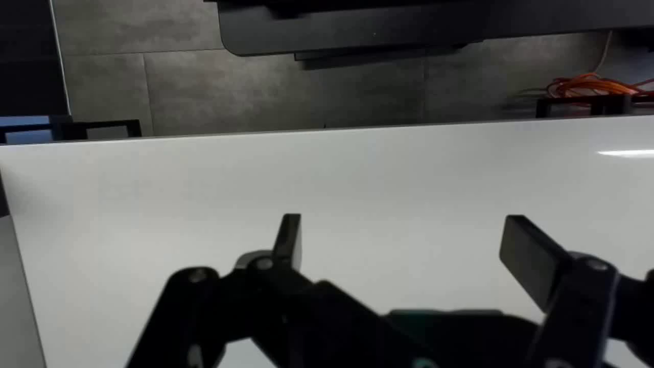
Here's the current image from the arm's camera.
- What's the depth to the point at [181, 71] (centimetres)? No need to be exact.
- Around 135 centimetres.
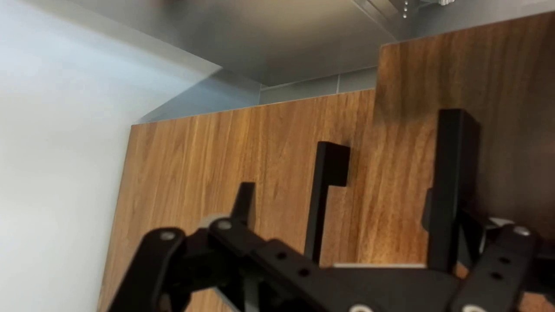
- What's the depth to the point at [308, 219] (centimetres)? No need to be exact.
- Around 24 centimetres.
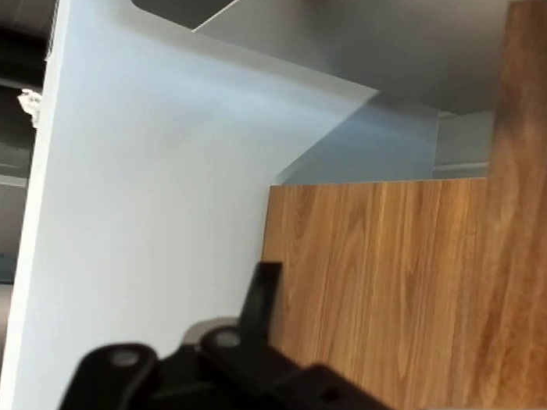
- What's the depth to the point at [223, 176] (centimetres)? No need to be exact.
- Around 86 centimetres.
